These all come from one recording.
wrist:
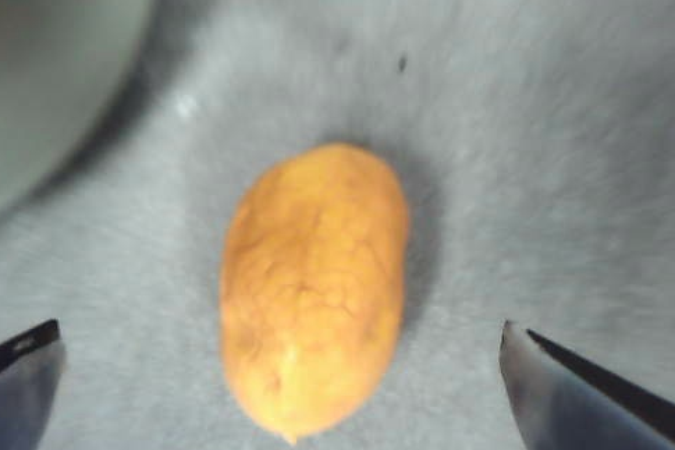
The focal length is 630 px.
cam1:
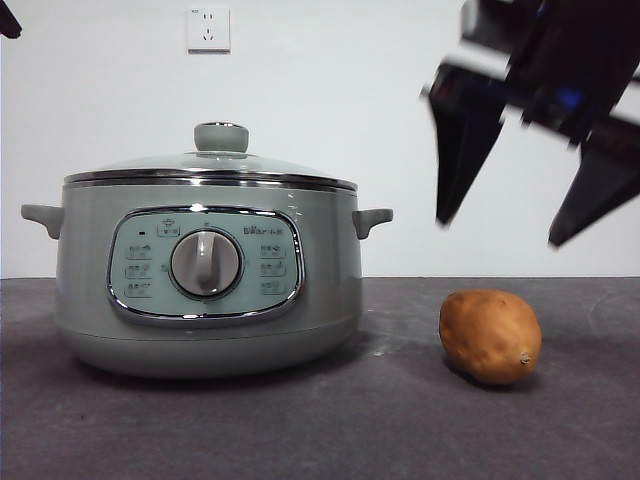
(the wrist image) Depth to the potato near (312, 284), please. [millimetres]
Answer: Roughly 178 millimetres
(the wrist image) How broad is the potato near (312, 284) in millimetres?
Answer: Roughly 56 millimetres
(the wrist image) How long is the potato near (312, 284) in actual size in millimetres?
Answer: Roughly 88 millimetres
